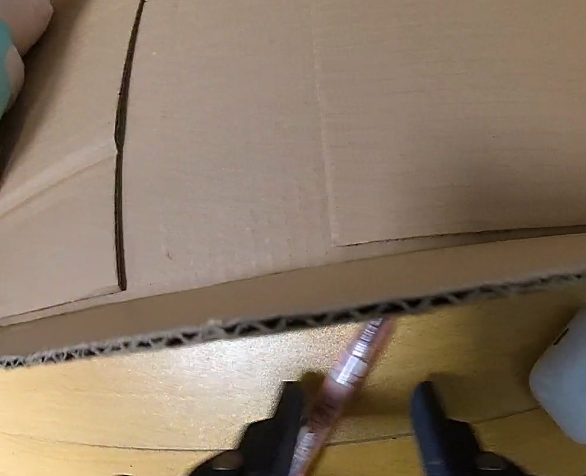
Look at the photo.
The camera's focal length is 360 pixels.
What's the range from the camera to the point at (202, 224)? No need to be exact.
About 14 centimeters.
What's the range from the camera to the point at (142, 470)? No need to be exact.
About 14 centimeters.
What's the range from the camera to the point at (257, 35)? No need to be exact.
About 14 centimeters.
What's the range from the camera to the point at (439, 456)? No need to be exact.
About 7 centimeters.
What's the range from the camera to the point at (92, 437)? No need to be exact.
About 15 centimeters.
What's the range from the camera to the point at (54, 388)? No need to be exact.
About 16 centimeters.
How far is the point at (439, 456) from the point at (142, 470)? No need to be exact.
About 14 centimeters.
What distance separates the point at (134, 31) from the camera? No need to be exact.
About 16 centimeters.
